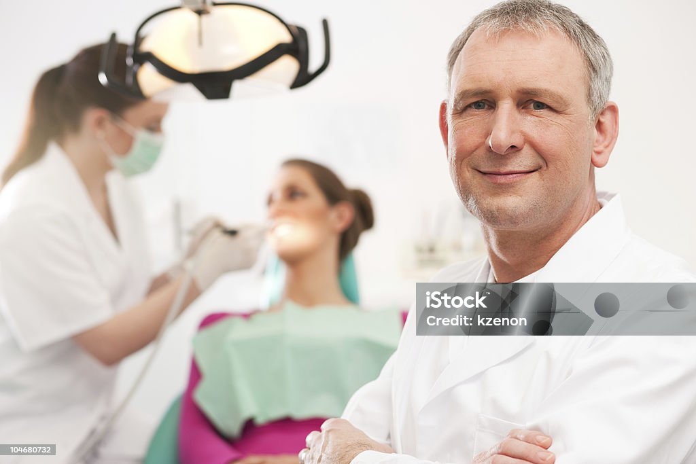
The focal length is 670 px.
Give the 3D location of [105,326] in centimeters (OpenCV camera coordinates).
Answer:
(-62, 24, 172)

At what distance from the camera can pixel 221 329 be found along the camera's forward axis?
2.05 metres

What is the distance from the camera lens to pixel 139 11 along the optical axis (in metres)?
2.90

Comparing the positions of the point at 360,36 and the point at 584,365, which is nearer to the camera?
the point at 584,365

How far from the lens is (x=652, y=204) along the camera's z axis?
1.91 meters

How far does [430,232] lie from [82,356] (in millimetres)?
1434

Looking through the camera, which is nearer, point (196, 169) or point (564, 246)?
point (564, 246)

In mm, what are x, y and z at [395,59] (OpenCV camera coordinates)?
(199, -718, 2795)

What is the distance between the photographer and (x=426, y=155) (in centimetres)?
284

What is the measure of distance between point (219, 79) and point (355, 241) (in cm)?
108

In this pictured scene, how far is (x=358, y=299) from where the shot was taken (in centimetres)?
225

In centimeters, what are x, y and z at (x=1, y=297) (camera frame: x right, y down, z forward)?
(-86, 16, 167)

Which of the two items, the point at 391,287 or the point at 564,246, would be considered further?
the point at 391,287

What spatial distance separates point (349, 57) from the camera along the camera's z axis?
285 cm

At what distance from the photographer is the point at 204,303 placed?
311cm

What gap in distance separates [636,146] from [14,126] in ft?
7.89

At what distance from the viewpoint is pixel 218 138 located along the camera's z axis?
3.06m

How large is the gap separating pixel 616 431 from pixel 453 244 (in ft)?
6.27

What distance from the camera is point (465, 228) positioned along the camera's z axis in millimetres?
2605

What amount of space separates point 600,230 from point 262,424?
1.27 meters

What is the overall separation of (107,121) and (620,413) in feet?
5.26

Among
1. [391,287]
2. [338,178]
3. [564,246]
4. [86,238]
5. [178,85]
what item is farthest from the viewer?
[391,287]

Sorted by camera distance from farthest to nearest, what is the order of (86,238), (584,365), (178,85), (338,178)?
(338,178)
(86,238)
(178,85)
(584,365)
